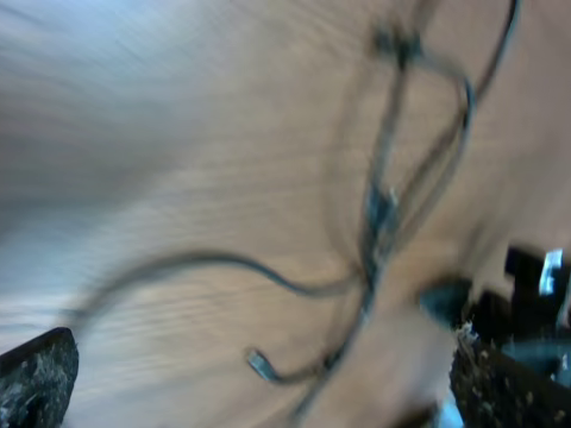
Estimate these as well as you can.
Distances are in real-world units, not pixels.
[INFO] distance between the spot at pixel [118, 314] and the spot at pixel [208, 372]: 9.1cm.
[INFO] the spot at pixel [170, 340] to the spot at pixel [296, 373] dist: 15.5cm.
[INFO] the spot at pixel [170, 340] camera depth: 20.7cm.
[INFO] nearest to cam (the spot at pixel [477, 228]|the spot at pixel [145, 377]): The spot at pixel [145, 377].
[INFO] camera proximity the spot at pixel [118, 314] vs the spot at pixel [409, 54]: The spot at pixel [118, 314].
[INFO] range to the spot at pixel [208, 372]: 24.3cm.
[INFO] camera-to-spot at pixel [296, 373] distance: 32.6cm.
